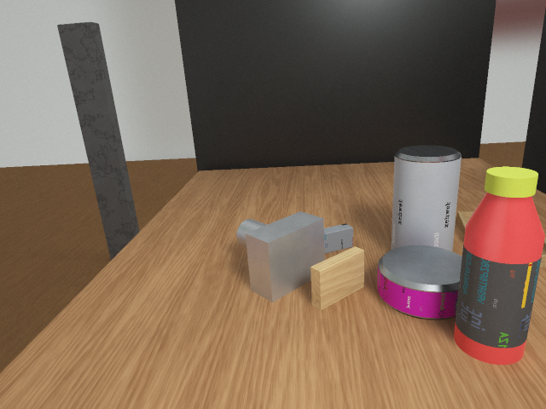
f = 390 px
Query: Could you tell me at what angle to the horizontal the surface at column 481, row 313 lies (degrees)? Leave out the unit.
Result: 90
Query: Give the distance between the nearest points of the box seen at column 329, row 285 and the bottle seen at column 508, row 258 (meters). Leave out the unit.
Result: 0.09
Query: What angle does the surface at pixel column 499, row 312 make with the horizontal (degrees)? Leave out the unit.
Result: 90
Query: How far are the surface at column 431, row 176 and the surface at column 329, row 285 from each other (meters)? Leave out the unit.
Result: 0.15
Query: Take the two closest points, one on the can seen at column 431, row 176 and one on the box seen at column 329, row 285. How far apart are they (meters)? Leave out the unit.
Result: 0.07
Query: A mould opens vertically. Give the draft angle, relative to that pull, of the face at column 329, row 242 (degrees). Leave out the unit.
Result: 0
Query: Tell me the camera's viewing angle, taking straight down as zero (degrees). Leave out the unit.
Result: 71
